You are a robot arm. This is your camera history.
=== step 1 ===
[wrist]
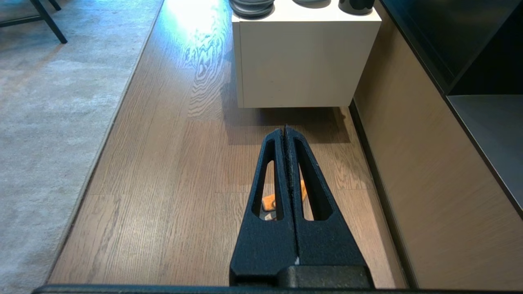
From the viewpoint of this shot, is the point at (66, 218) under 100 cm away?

yes

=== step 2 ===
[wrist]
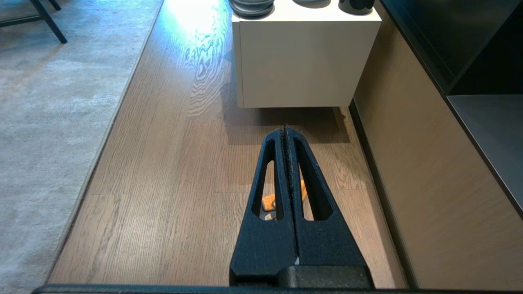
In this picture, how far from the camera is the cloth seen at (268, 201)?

77.5 cm

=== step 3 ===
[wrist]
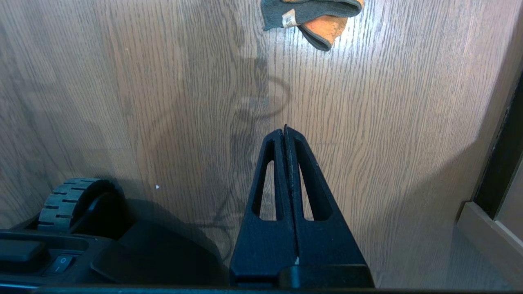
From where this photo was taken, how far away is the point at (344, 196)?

49.6 cm

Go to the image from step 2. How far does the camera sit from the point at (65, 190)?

79.5 cm

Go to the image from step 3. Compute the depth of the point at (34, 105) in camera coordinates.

45.2 cm

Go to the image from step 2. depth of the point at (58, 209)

76.0 cm

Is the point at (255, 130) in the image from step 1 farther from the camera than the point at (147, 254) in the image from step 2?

yes

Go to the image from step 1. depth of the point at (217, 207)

77.7 cm

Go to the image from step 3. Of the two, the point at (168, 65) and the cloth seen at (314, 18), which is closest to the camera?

the cloth seen at (314, 18)

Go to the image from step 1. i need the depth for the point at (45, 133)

93.0 cm

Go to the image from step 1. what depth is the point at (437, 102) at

55.3 cm

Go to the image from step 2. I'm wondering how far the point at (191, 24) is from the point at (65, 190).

103.0 cm

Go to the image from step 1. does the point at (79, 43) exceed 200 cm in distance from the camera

no

